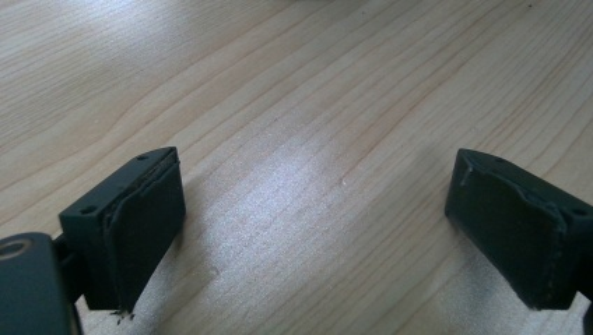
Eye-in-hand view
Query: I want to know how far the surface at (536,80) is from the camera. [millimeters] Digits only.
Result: 122
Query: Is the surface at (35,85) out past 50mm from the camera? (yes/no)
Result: Yes
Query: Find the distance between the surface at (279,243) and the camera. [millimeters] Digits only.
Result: 95
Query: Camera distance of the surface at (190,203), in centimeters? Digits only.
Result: 10.0
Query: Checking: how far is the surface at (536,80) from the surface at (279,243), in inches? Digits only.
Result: 4.8
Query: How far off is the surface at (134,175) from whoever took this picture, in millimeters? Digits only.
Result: 62
